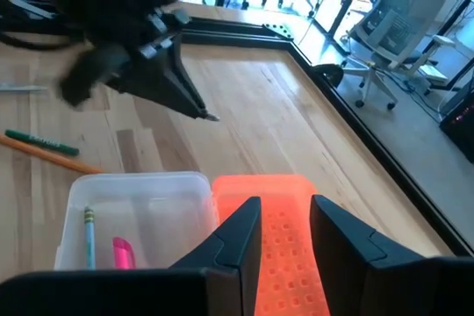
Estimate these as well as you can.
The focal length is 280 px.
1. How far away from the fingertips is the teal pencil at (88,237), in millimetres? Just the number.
237
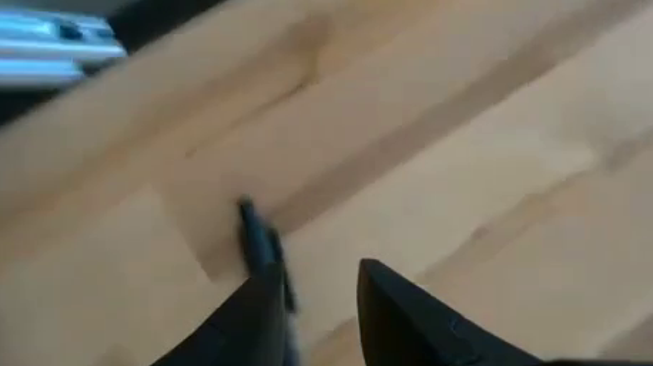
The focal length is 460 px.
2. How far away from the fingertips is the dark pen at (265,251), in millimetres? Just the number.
49
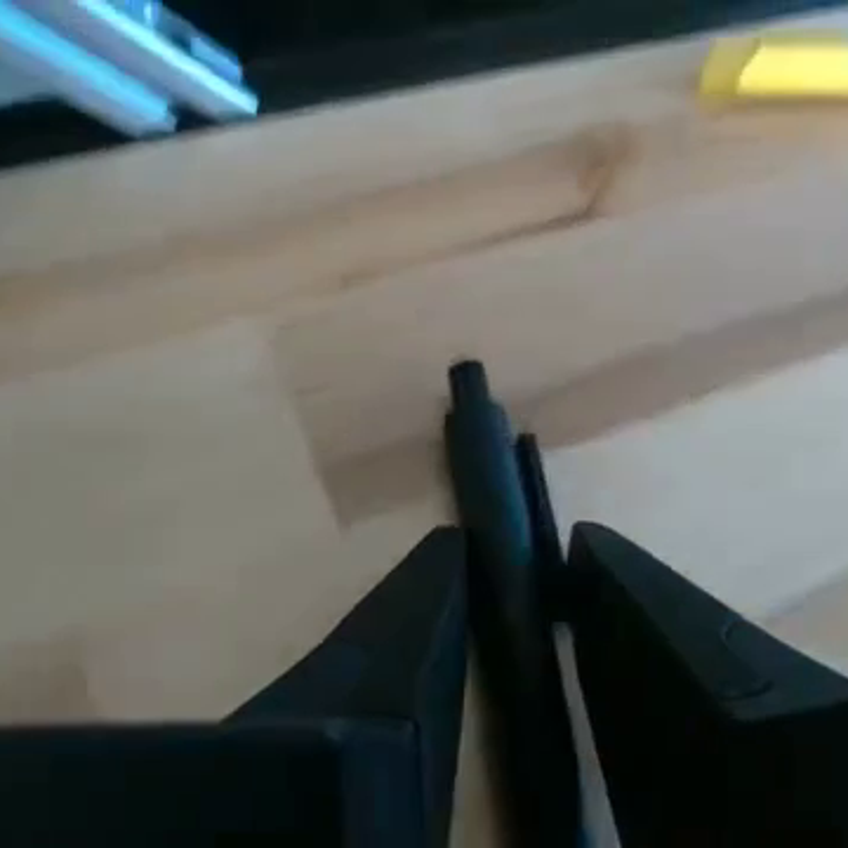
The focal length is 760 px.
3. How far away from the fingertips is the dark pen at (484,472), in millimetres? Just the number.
20
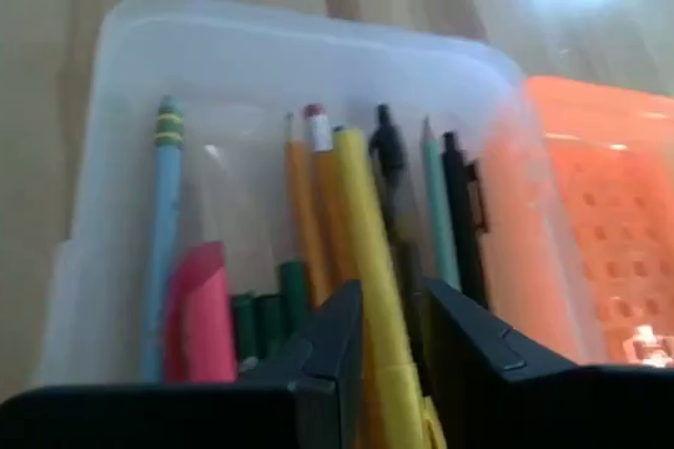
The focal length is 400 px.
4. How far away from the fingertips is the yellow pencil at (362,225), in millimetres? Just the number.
21
